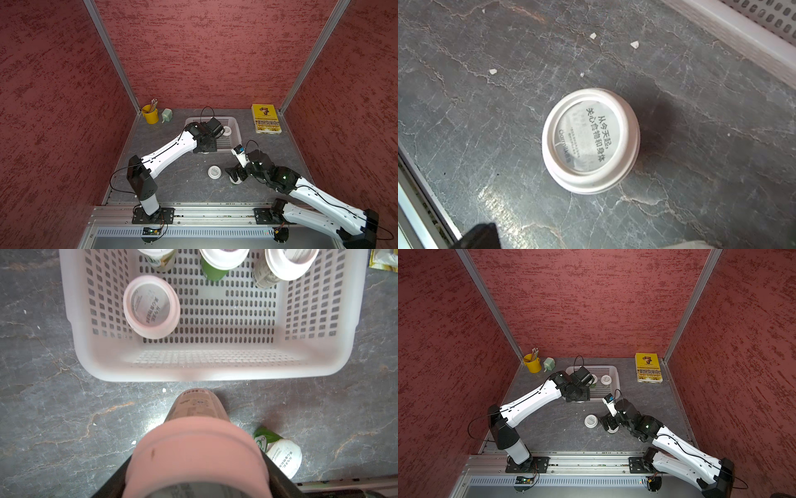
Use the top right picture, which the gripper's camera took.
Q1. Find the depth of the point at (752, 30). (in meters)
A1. Depth: 0.184 m.

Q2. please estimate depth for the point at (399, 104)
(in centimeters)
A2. About 37.2 cm from the camera.

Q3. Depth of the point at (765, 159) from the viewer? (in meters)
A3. Roughly 0.262 m from the viewpoint.

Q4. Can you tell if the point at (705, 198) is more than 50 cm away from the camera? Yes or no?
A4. no

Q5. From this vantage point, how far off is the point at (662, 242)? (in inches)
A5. I'd say 10.7 in.

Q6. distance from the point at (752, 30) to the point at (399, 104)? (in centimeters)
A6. Just about 36.9 cm.

